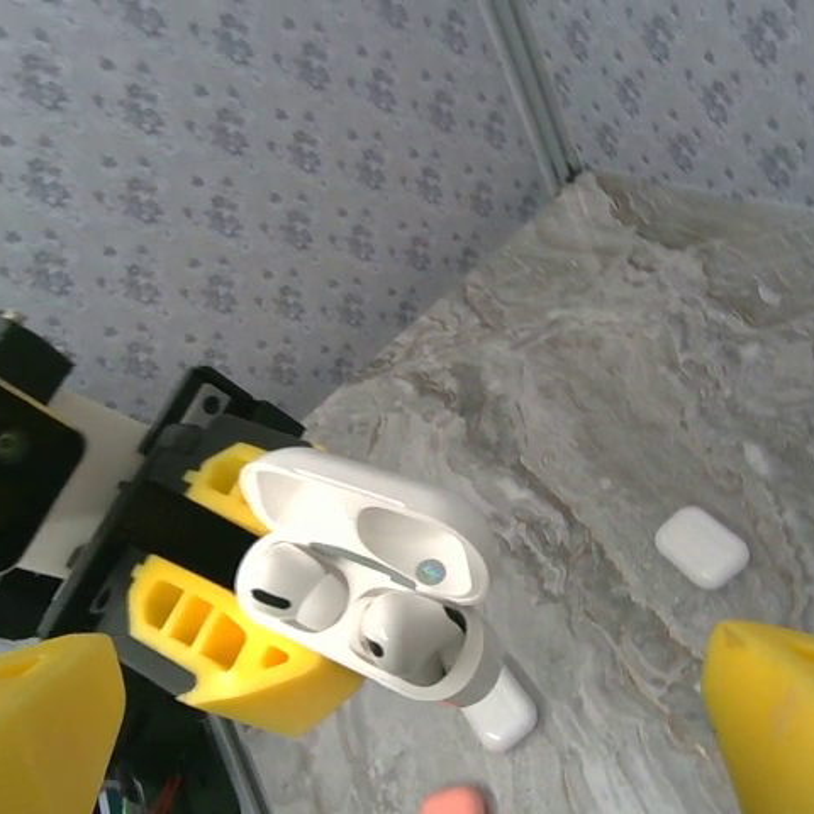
Sliding the white earbud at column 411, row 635 over to the lid would move it in the image in this vertical direction: up.
Seen from the camera, the offset of the white earbud at column 411, row 635 from the case at column 395, row 533 is 0.003 m right, 0.018 m down and 0.005 m back.
